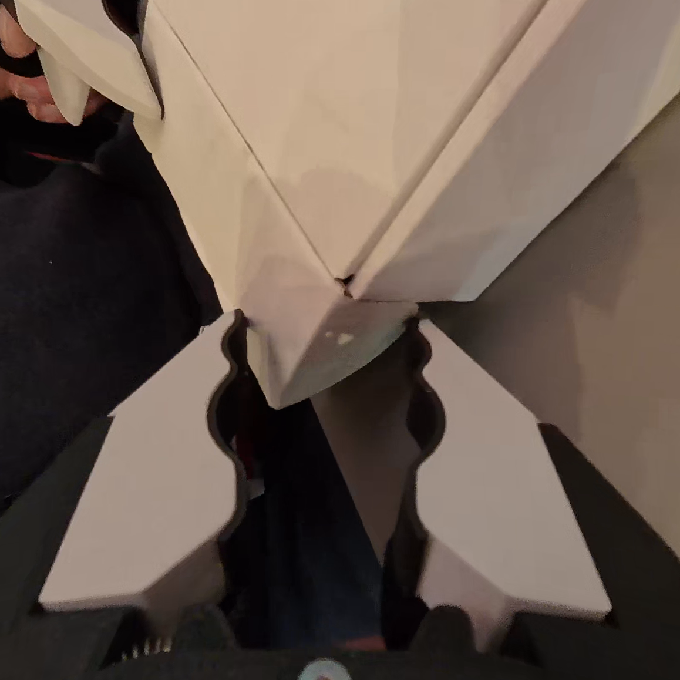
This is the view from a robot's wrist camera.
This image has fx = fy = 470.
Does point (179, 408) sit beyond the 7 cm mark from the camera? Yes
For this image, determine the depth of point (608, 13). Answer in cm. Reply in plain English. The estimated depth of point (608, 13) from the camera is 7.9 cm.
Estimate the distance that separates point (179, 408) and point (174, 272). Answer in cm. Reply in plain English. Between point (179, 408) and point (174, 272), the distance is 19.5 cm.
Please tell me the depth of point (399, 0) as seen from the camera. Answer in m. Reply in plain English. Point (399, 0) lies at roughly 0.095 m from the camera.
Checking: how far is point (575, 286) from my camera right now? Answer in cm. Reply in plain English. The range from the camera to point (575, 286) is 12.9 cm.
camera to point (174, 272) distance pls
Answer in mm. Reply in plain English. From where the picture was taken, point (174, 272) is about 270 mm away.
